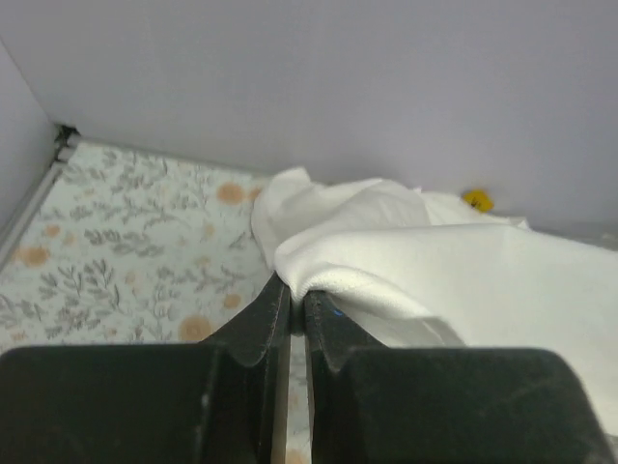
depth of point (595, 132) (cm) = 45
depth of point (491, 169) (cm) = 53
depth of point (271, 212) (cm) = 52
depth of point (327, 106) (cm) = 48
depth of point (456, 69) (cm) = 41
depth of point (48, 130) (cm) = 57
